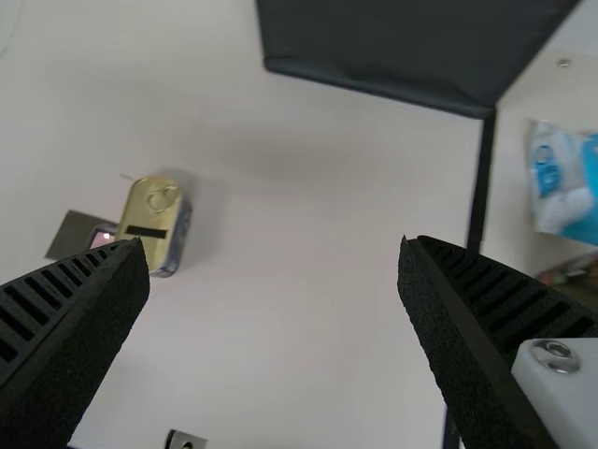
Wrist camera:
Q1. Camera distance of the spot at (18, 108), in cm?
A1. It's roughly 46.9 cm from the lens.

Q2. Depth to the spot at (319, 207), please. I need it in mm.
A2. Maybe 427 mm.

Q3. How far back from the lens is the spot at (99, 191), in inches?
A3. Depth: 17.1 in.

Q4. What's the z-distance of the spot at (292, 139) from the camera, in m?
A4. Roughly 0.453 m from the viewpoint.

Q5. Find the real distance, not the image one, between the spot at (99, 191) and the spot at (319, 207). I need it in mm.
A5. Estimated: 262 mm.

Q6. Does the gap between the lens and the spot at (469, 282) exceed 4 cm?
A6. Yep

